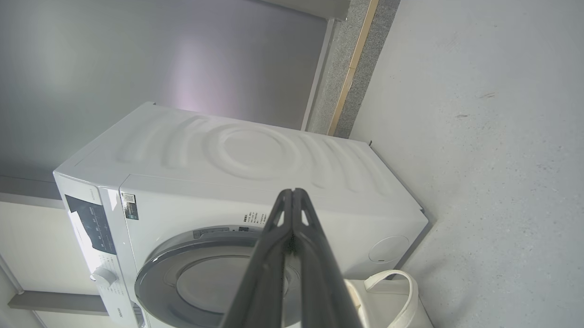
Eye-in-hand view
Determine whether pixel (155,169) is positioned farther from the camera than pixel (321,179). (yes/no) no
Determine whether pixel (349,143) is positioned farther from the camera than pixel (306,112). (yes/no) no
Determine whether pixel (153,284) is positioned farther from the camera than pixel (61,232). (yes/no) no
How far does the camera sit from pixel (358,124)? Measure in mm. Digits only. 1038
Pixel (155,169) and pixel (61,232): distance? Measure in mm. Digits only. 1418
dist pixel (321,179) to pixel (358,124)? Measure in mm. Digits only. 534
